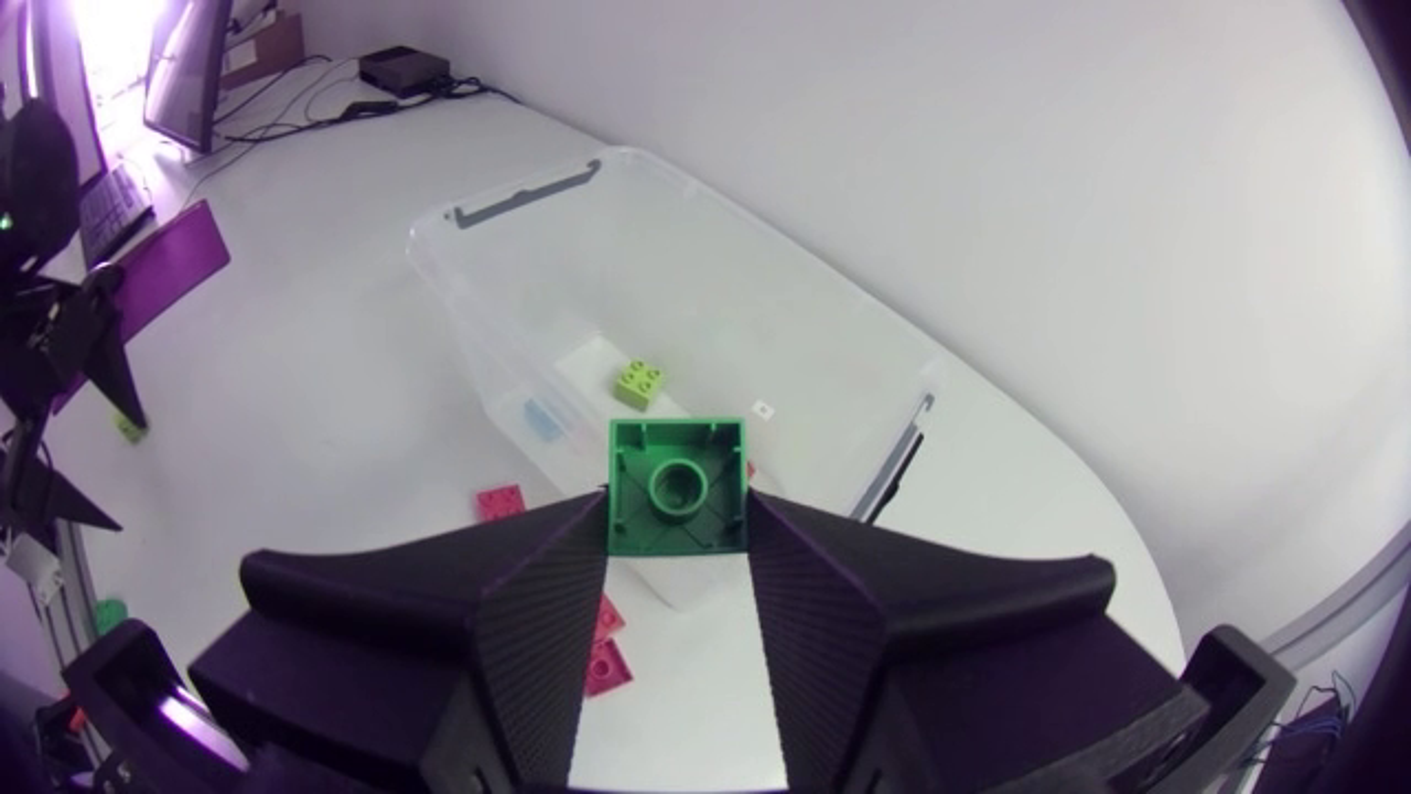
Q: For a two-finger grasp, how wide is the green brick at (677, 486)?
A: 3.0 cm
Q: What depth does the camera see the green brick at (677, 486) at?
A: 11.0 cm
